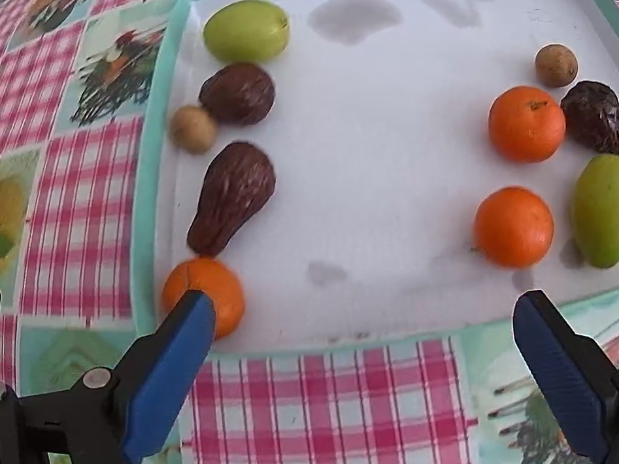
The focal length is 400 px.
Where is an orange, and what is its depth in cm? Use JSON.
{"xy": [514, 227], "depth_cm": 15.5}
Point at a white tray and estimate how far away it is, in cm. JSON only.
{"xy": [390, 73], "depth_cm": 22.3}
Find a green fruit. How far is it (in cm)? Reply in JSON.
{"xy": [608, 206], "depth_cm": 15.3}
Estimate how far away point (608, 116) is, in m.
0.173
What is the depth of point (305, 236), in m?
0.185
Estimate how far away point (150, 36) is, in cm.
25.6
